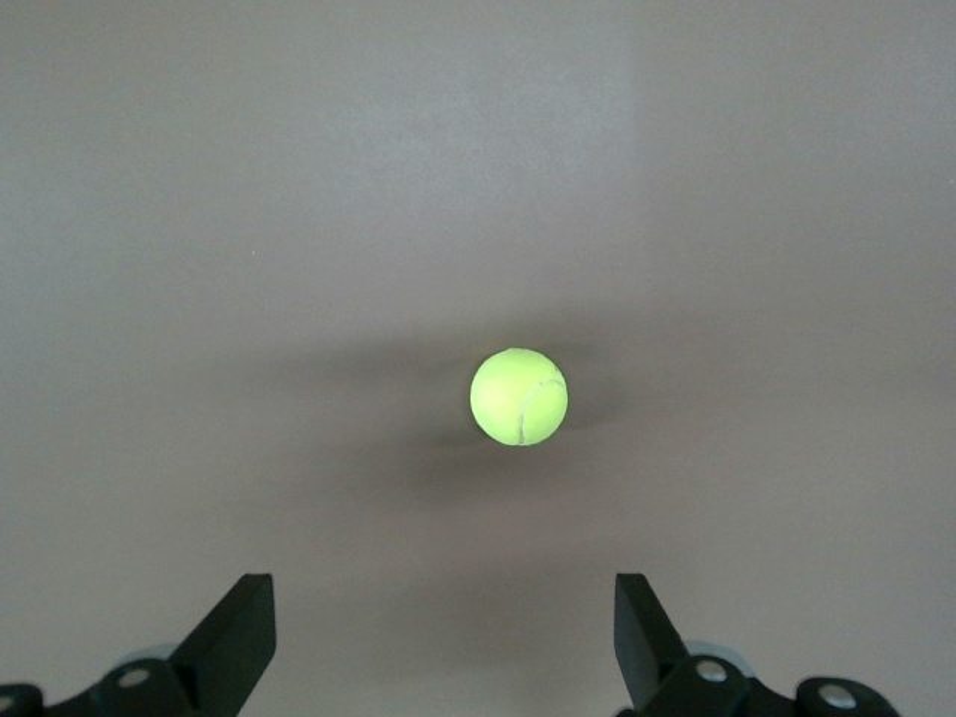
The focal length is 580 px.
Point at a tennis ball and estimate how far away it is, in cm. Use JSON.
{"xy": [519, 398], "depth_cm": 37.0}
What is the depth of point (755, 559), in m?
0.462
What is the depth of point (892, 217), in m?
0.409
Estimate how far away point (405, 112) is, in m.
0.382
